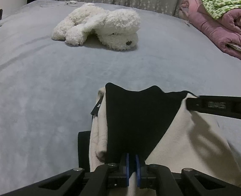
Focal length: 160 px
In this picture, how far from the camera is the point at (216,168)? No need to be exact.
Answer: 6 inches
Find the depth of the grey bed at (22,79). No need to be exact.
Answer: 11 inches
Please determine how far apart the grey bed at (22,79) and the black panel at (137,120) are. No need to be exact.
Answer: 10 inches
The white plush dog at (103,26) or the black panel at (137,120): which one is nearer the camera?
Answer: The black panel
